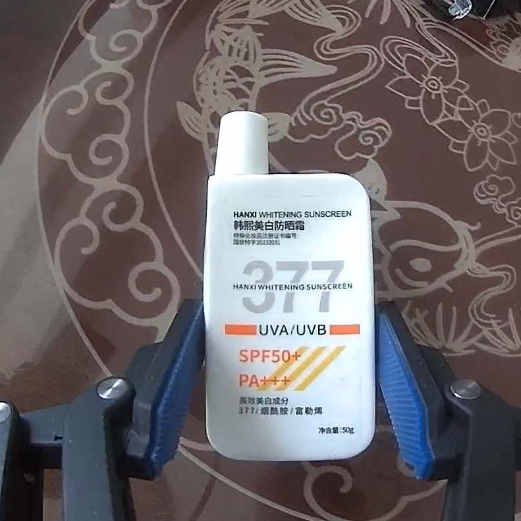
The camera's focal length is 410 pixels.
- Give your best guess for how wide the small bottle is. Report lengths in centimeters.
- ~4.5 cm
